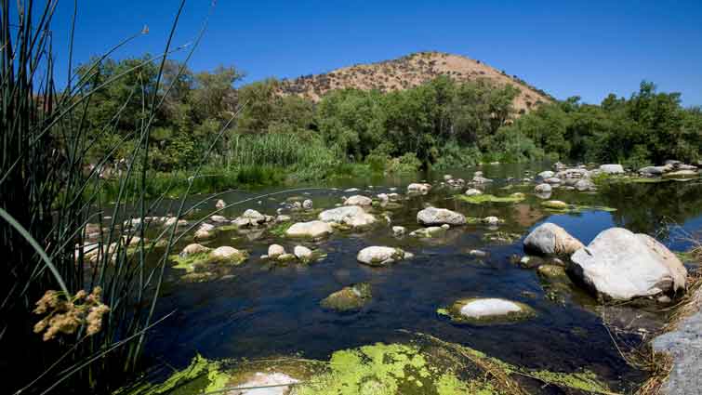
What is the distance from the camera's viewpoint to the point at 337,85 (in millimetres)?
76438

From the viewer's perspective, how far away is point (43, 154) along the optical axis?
1796mm

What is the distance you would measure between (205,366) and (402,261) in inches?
153

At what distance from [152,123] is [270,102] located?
34.6 metres

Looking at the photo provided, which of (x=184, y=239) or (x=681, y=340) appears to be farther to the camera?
(x=184, y=239)

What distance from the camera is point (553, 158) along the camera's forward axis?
130ft

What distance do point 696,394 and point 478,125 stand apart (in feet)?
132

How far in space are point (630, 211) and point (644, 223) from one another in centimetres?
173

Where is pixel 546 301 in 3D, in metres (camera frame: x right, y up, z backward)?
(2.54, -1.36, -4.48)

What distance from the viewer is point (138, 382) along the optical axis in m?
2.65

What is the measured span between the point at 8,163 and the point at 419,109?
32.8 m

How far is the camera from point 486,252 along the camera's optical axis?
21.7ft

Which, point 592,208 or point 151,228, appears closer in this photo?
point 151,228

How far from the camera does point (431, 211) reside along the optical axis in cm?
911

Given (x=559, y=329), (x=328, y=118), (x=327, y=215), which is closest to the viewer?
(x=559, y=329)

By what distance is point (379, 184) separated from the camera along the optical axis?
1969 centimetres

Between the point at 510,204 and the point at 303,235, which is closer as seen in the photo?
the point at 303,235

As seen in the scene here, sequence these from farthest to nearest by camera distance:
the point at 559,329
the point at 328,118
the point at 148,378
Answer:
the point at 328,118, the point at 559,329, the point at 148,378

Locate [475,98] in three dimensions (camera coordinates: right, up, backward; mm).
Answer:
(14744, 11773, -40688)

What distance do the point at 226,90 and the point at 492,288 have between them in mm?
29862

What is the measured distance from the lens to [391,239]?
7.86 metres

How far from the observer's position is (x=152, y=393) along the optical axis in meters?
2.60

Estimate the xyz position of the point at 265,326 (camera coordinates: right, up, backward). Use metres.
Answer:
(-1.00, -1.52, -4.04)
